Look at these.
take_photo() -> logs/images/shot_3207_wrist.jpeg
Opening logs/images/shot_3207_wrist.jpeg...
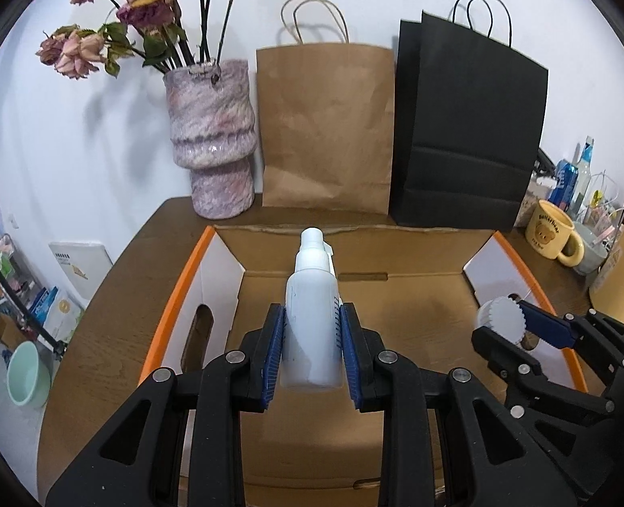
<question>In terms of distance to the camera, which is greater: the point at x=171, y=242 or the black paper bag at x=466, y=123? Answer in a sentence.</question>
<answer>Between the point at x=171, y=242 and the black paper bag at x=466, y=123, the object deeper in the scene is the point at x=171, y=242.</answer>
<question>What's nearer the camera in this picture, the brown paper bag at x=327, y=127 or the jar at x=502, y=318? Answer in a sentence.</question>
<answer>Comparing the brown paper bag at x=327, y=127 with the jar at x=502, y=318, the nearer to the camera is the jar.</answer>
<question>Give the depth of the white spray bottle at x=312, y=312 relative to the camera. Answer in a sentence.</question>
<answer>The distance from the camera to the white spray bottle at x=312, y=312 is 10.9 cm.</answer>
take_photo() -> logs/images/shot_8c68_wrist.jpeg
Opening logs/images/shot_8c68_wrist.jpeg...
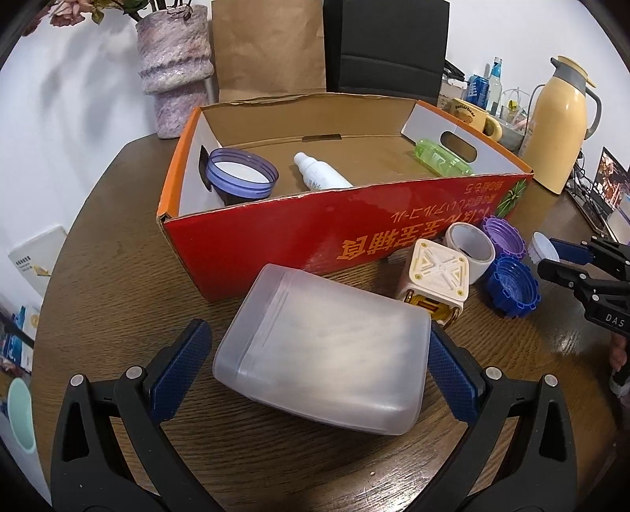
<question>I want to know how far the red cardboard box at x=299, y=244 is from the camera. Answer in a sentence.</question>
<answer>Measured from the camera, the red cardboard box at x=299, y=244 is 12.5 cm away.</answer>
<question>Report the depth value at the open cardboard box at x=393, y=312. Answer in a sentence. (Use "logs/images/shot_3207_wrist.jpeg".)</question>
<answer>The open cardboard box at x=393, y=312 sits 24.1 cm from the camera.</answer>
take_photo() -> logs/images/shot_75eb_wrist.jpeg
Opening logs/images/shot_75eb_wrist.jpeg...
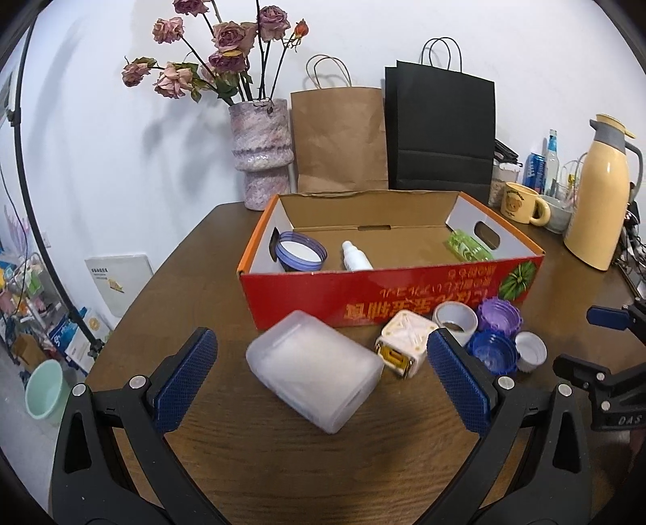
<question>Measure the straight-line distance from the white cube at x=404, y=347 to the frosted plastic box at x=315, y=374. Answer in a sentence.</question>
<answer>The frosted plastic box at x=315, y=374 lies at a distance from the white cube at x=404, y=347 of about 6.9 cm.</answer>
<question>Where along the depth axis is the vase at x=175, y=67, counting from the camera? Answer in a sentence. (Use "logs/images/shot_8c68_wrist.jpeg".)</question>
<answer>Measured from the camera, the vase at x=175, y=67 is 24.2 cm away.</answer>
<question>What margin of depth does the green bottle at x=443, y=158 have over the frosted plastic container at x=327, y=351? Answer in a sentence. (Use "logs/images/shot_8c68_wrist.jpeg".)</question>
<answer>Taking the frosted plastic container at x=327, y=351 as the reference, the green bottle at x=443, y=158 is farther away by 16.0 cm.</answer>
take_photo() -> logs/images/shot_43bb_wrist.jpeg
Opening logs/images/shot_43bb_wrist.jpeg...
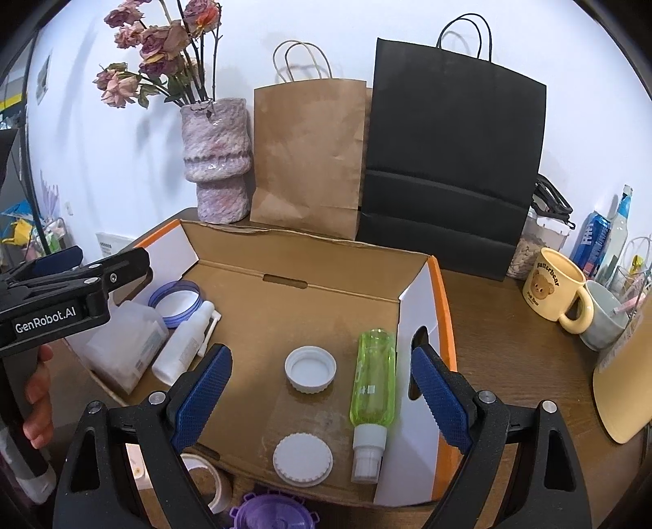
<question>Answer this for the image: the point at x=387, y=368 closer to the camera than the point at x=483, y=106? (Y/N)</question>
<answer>Y.</answer>
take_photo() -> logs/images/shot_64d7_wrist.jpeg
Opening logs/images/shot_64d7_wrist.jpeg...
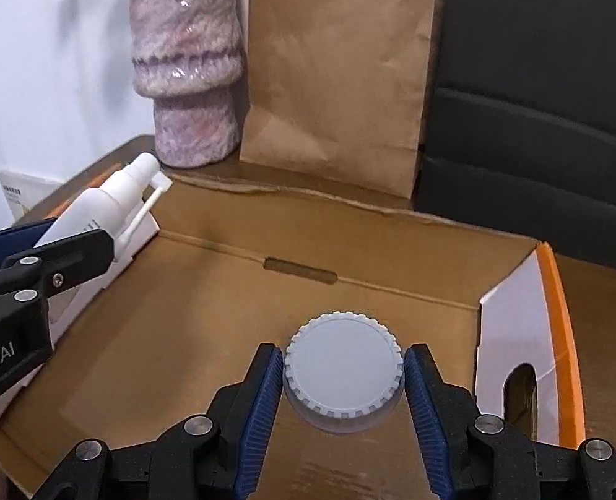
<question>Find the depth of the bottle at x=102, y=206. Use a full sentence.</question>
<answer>The distance from the camera to the bottle at x=102, y=206 comes out to 15.6 cm.</answer>
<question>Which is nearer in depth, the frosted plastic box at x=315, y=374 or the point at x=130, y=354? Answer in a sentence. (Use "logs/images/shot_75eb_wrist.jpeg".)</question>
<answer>From the camera's viewpoint, the closer of the frosted plastic box at x=315, y=374 and the point at x=130, y=354 is the frosted plastic box at x=315, y=374.</answer>
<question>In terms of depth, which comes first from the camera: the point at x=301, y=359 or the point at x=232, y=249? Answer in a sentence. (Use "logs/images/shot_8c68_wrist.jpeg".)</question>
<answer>Between the point at x=301, y=359 and the point at x=232, y=249, the lens is nearest to the point at x=301, y=359.</answer>
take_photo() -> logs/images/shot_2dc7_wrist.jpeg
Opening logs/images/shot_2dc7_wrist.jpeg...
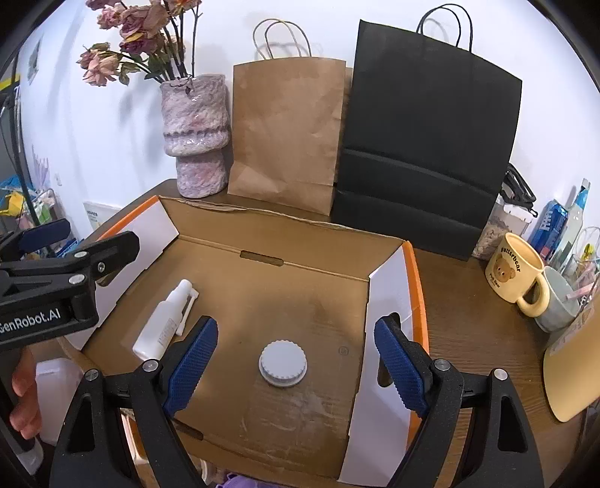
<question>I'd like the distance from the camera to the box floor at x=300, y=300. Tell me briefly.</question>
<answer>The box floor at x=300, y=300 sits 24.3 cm from the camera.</answer>
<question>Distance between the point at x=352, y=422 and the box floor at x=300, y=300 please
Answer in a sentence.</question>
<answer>The distance of the point at x=352, y=422 from the box floor at x=300, y=300 is about 13.6 cm.</answer>
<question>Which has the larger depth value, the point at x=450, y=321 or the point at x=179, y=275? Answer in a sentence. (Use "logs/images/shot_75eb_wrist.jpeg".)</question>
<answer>Comparing how far the point at x=450, y=321 and the point at x=179, y=275 are from the camera, the farther is the point at x=179, y=275.</answer>
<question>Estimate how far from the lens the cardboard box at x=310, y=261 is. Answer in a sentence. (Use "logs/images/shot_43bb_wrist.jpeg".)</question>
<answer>The range from the camera to the cardboard box at x=310, y=261 is 28.3 cm.</answer>
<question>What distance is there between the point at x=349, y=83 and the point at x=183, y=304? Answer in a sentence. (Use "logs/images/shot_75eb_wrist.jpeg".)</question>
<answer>The distance of the point at x=349, y=83 from the point at x=183, y=304 is about 54.6 cm.</answer>
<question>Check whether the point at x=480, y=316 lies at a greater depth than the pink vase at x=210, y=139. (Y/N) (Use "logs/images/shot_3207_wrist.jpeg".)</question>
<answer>N.</answer>
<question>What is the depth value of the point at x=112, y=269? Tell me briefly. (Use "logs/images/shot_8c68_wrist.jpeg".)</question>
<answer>The point at x=112, y=269 is at a depth of 15.3 cm.</answer>
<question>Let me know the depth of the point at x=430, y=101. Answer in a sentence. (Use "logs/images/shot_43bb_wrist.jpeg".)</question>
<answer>From the lens, the point at x=430, y=101 is about 23.9 cm away.</answer>
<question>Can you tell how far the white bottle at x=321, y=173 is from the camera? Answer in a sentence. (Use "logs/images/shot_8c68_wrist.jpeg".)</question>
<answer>The distance between the lens and the white bottle at x=321, y=173 is 19.7 cm.</answer>
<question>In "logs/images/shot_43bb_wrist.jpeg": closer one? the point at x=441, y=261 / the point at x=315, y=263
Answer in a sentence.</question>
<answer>The nearer to the camera, of the point at x=441, y=261 and the point at x=315, y=263, is the point at x=315, y=263.</answer>
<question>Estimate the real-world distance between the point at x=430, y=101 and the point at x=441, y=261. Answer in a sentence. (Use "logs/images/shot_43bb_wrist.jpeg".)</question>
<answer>The distance separating the point at x=430, y=101 and the point at x=441, y=261 is roughly 23.0 cm.</answer>
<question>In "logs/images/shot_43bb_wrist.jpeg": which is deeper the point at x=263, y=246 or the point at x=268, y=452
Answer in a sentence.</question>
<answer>From the camera's viewpoint, the farther of the point at x=263, y=246 and the point at x=268, y=452 is the point at x=263, y=246.</answer>
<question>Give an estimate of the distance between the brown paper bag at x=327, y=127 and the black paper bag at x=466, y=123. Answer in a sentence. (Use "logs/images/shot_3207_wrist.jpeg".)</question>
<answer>As the crow flies, the brown paper bag at x=327, y=127 to the black paper bag at x=466, y=123 is 20.1 cm.</answer>
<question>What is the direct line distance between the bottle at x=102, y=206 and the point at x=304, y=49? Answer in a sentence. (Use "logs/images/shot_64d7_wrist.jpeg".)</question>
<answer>Measured in 3D, the distance from the bottle at x=102, y=206 to the point at x=304, y=49 is 27.6 cm.</answer>
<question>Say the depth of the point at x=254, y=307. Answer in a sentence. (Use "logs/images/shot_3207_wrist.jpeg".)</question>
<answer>The point at x=254, y=307 appears at a camera distance of 24.5 cm.</answer>
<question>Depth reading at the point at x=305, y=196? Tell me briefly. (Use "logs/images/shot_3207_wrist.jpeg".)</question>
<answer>The depth of the point at x=305, y=196 is 38.1 cm.</answer>
